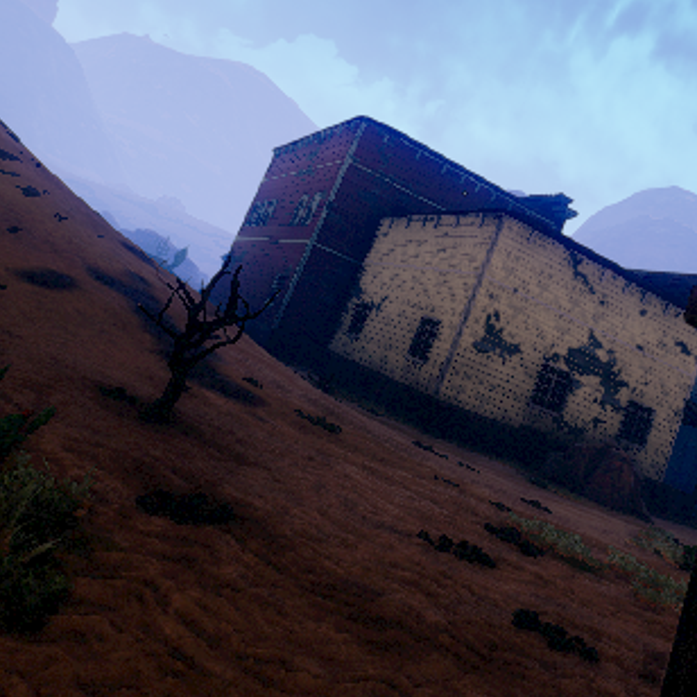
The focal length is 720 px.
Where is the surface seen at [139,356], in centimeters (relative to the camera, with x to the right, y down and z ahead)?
(-320, 3, 1243)

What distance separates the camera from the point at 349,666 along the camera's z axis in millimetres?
4326

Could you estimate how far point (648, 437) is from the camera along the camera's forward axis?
82.7 feet

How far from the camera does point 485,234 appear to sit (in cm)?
2259

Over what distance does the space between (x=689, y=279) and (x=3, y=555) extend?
27.4 m

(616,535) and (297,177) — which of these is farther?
(297,177)

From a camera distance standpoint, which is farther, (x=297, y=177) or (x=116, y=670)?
(x=297, y=177)

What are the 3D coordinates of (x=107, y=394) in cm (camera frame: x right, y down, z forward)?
(-268, 45, 919)

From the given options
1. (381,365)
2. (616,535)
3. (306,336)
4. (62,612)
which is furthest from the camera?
(306,336)

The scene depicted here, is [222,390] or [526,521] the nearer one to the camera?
[526,521]

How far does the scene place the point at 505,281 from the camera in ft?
73.3

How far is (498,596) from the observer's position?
22.0ft

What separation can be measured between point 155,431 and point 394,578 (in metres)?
3.39

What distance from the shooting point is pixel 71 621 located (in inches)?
148

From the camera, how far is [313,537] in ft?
21.4

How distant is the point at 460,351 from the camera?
872 inches

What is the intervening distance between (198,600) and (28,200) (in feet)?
49.4

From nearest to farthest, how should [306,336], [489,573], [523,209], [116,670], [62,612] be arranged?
[116,670] → [62,612] → [489,573] → [306,336] → [523,209]

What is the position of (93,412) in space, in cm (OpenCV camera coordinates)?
(-250, 58, 816)

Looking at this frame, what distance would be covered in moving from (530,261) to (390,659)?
1938cm

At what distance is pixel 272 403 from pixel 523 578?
6.46 metres

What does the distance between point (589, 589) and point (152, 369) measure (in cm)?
716

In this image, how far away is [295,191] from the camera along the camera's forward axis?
125 ft
